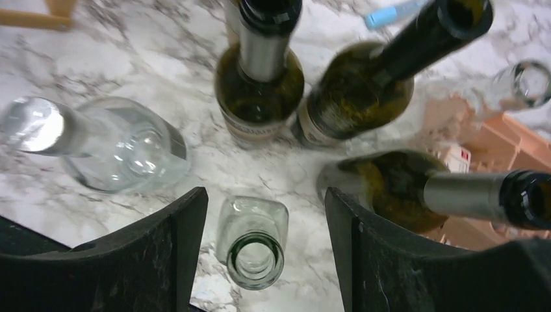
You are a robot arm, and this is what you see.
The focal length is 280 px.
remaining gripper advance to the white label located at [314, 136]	146 millimetres
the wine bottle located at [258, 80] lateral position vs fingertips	left: 7 millimetres
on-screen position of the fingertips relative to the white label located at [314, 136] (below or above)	below
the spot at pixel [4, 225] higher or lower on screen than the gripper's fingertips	lower
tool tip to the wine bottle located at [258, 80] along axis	78 millimetres
